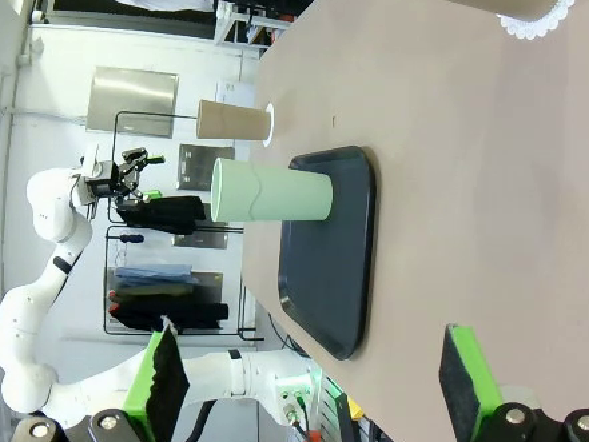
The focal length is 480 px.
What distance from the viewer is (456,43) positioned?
0.398 m

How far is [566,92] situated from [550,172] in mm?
55

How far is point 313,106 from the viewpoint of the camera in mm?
765

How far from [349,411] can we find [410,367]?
1.566ft

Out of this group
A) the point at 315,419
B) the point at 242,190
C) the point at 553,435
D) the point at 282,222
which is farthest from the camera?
the point at 315,419

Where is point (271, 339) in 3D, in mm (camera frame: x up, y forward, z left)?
(-1024, 4096, 198)

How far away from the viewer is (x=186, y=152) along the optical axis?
4.331 meters

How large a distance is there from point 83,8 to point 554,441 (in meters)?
4.983

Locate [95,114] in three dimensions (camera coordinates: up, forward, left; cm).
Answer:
(95.5, 407.6, 180.8)

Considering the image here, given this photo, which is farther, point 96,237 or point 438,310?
point 96,237

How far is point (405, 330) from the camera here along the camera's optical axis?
46.5 centimetres

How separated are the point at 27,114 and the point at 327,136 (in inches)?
161.69

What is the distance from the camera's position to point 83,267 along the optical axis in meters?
4.092

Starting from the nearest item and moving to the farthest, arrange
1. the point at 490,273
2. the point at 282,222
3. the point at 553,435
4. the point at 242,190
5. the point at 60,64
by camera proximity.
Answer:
the point at 553,435, the point at 490,273, the point at 242,190, the point at 282,222, the point at 60,64

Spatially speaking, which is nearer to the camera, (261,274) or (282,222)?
(282,222)

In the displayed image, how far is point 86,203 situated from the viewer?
1.005 metres

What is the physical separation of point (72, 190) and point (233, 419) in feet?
13.224

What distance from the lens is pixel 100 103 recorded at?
4.092 metres

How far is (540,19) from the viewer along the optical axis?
0.967 ft

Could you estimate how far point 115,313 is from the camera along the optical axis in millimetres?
4101

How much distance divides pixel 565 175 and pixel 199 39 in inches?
179.64

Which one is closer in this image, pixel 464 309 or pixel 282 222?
pixel 464 309

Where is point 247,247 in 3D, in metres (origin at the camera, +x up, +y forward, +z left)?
(-0.066, 1.190, 0.115)
